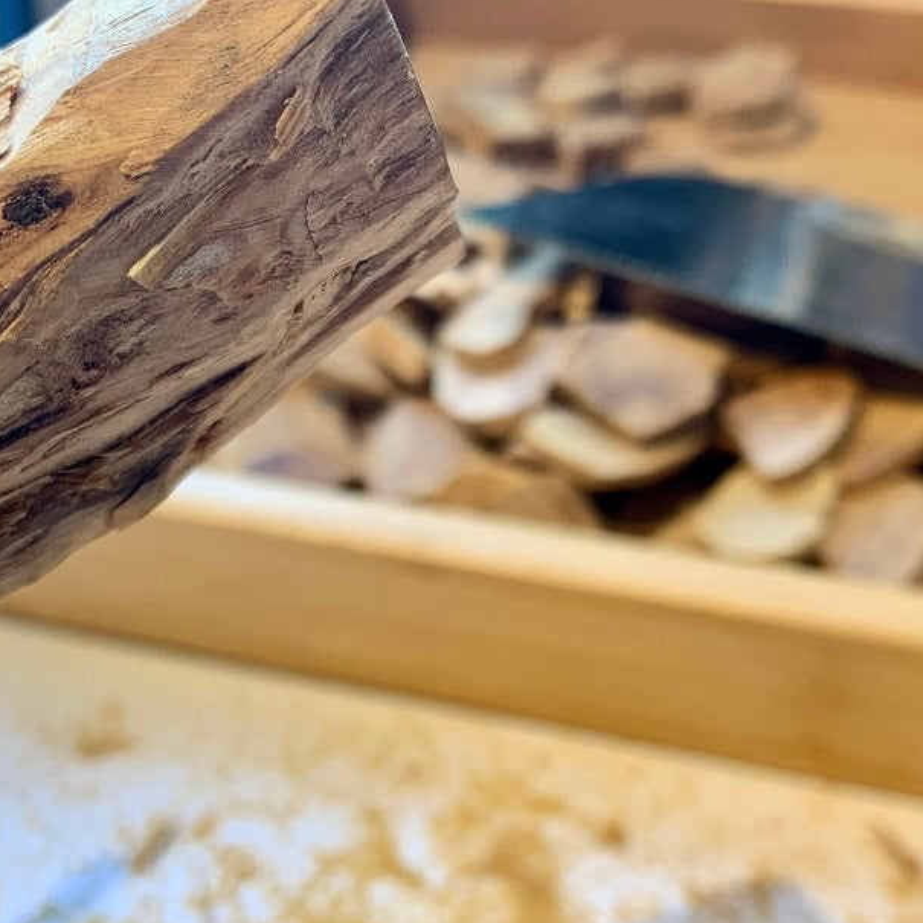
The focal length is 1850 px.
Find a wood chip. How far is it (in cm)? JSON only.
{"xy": [606, 450], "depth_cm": 36.4}
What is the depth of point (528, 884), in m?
0.322
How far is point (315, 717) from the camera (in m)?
0.349
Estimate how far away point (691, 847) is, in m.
0.329
